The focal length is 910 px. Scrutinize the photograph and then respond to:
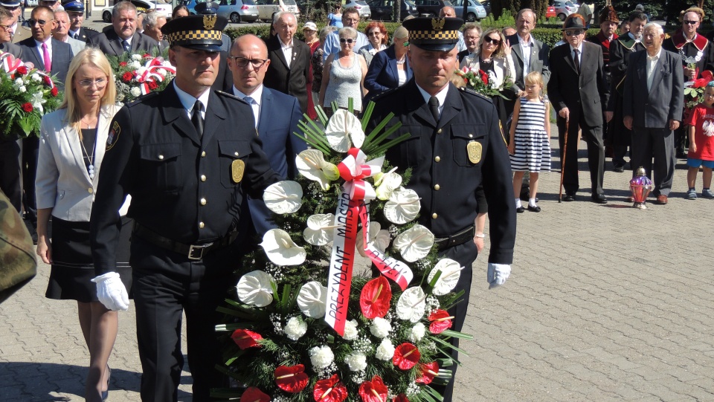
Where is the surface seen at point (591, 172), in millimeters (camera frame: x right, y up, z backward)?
(2927, 353, -11367)

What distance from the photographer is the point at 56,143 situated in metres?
5.08

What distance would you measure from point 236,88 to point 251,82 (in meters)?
0.17

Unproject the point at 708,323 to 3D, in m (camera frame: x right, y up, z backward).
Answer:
(2.57, -0.90, -6.66)

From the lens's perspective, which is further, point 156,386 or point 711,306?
point 711,306

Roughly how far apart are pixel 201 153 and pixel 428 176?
42.7 inches

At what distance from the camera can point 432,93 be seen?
443cm

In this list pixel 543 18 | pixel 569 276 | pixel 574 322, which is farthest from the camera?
pixel 543 18

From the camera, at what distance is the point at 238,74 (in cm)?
534

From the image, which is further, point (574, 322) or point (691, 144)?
point (691, 144)

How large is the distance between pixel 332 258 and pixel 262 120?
1629 millimetres

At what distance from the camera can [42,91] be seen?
841 cm

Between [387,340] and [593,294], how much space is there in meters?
3.93

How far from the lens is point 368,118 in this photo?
13.6 feet

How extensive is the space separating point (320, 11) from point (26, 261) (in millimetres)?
32691

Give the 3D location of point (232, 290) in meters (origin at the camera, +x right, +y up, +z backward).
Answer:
(-0.56, -0.40, -4.08)

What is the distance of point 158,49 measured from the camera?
27.5 feet

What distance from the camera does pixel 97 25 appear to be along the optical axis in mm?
40281

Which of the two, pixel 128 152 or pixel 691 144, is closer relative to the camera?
pixel 128 152

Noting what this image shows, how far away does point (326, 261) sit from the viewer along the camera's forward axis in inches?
157

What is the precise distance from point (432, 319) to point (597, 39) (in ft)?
34.2

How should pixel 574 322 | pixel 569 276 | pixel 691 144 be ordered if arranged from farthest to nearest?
1. pixel 691 144
2. pixel 569 276
3. pixel 574 322

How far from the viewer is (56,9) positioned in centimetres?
1044
